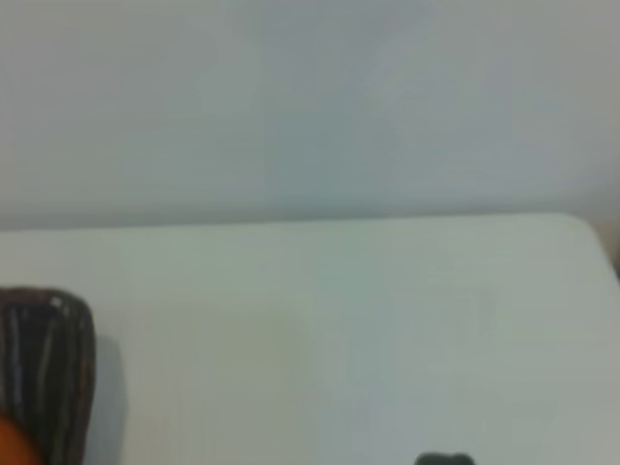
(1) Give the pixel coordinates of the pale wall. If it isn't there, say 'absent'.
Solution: (284, 68)
